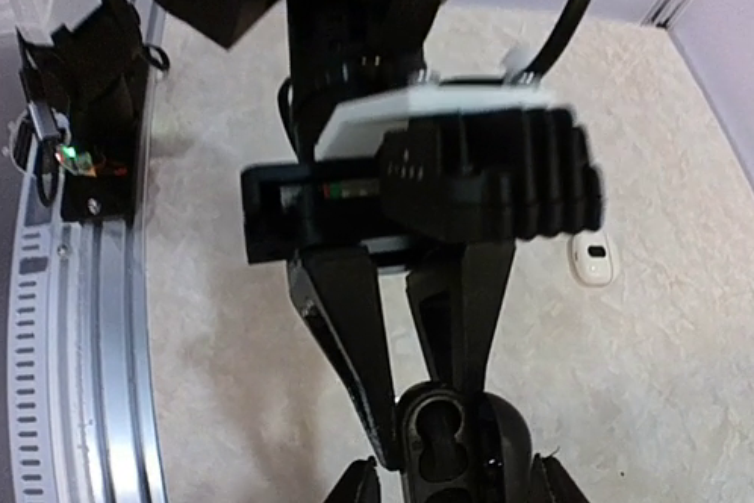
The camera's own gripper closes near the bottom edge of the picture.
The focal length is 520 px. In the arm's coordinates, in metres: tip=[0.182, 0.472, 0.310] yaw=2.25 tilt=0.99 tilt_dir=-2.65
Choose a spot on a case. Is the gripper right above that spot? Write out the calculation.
Case: at (447, 482)
Spot straight below the gripper: (399, 485)
Offset right in the image ≈ 0.015 m
Offset up in the image ≈ 0.001 m
Image right, in the arm's axes = (cos(yaw), sin(yaw)) = (cos(2.25), sin(2.25)) = (-0.628, 0.778)
Image up, in the arm's axes = (-sin(yaw), cos(yaw)) = (-0.778, -0.628)
Move = offset right * image right + offset up * image up = 0.015 * (-0.628, 0.778) + 0.001 * (-0.778, -0.628) = (-0.010, 0.011) m
Target = tip + move = (0.182, 0.472) + (-0.010, 0.011) = (0.172, 0.483) m
Distance to move = sqrt((-0.010)^2 + 0.011^2) = 0.015 m
Lined up (within 0.02 m)? 0.015 < 0.02, so yes
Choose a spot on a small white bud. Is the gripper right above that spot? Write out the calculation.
Small white bud: at (594, 259)
Spot straight below the gripper: (399, 485)
Offset right in the image ≈ 0.209 m
Offset up in the image ≈ 0.194 m
Image right, in the arm's axes = (cos(yaw), sin(yaw)) = (cos(2.25), sin(2.25)) = (-0.628, 0.778)
Image up, in the arm's axes = (-sin(yaw), cos(yaw)) = (-0.778, -0.628)
Move = offset right * image right + offset up * image up = 0.209 * (-0.628, 0.778) + 0.194 * (-0.778, -0.628) = (-0.282, 0.041) m
Target = tip + move = (0.182, 0.472) + (-0.282, 0.041) = (-0.100, 0.513) m
Distance to move = sqrt((-0.282)^2 + 0.041^2) = 0.285 m
Lined up (within 0.02 m)? 0.285 >= 0.02, so no
